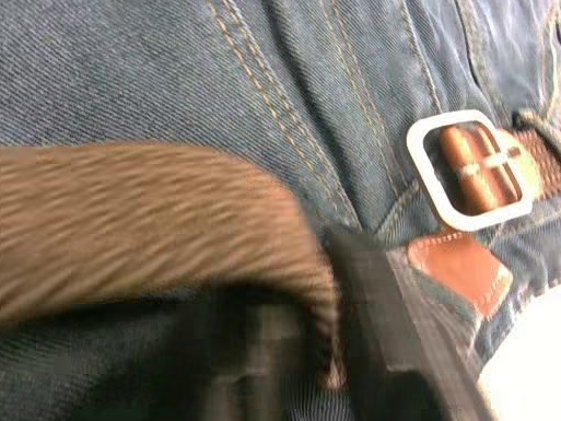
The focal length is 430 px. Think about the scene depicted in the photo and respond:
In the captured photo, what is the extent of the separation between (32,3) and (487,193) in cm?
14.3

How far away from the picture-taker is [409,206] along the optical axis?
0.143m

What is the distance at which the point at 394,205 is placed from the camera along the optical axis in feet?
0.459

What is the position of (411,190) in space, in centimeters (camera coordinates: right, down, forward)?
(4.4, -0.7, 14.5)

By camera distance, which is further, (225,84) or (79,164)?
(225,84)

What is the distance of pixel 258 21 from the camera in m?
0.124

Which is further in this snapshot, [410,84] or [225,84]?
[410,84]

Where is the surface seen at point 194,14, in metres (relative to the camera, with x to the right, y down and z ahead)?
(-0.022, -0.050, 0.111)

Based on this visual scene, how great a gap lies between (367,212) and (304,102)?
0.126 ft

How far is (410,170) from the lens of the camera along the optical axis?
14.9cm

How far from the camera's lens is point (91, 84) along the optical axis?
94 mm

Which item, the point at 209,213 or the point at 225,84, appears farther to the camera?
the point at 225,84

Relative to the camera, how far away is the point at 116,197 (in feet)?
0.211

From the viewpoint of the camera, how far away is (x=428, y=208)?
0.481ft

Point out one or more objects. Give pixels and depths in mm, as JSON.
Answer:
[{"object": "belt", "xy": [105, 218], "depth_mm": 62}]

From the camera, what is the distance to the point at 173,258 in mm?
64

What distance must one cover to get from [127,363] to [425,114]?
13.4 centimetres

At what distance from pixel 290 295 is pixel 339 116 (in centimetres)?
8.2
